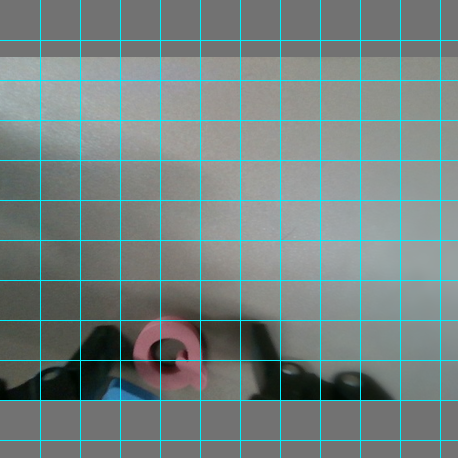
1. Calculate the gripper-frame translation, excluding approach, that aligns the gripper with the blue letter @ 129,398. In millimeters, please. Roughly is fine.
It needs 24 mm to the left and 21 mm down.
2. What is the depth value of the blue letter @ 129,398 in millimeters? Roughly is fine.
Its depth is about 145 mm.
